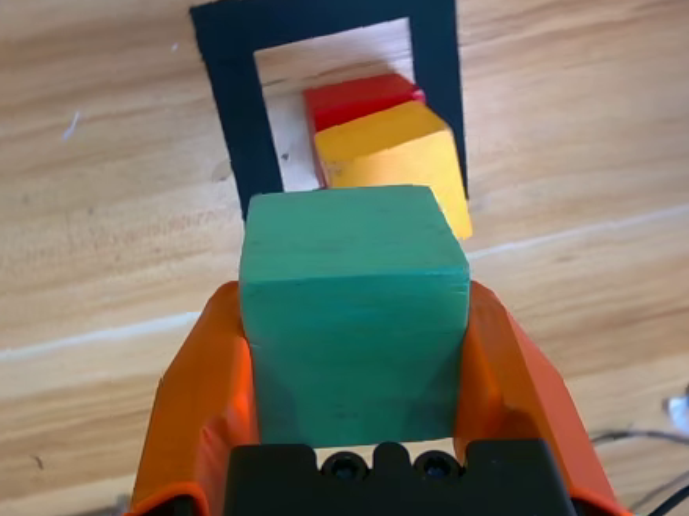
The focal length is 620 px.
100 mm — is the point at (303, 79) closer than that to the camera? no
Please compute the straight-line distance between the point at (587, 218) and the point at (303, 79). about 151 mm
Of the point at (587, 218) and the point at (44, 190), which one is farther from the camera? the point at (587, 218)
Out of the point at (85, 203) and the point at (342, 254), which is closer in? the point at (342, 254)
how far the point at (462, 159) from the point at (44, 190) about 180 mm
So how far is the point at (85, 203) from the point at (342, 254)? about 183 mm
